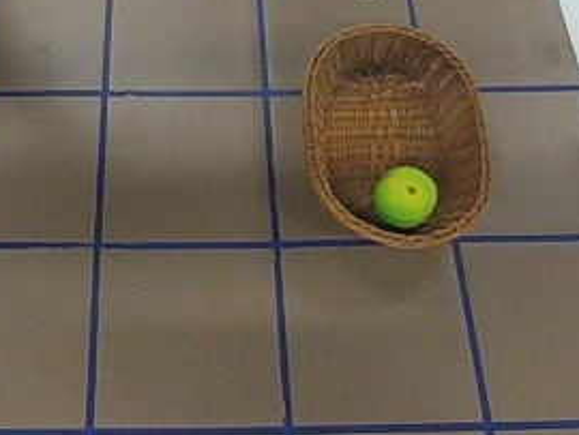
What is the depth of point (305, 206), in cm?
108.9
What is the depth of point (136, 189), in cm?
110.3
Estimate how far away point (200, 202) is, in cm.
109.5
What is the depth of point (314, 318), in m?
1.011
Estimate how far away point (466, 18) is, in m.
1.249
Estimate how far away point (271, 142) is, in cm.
114.1
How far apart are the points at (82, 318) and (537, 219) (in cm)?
62.4
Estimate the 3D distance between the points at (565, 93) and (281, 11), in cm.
43.9
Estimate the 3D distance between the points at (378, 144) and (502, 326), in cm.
28.7
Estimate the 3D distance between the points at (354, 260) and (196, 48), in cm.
40.3
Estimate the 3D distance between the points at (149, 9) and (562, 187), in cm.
66.1
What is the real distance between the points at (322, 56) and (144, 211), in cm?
33.8
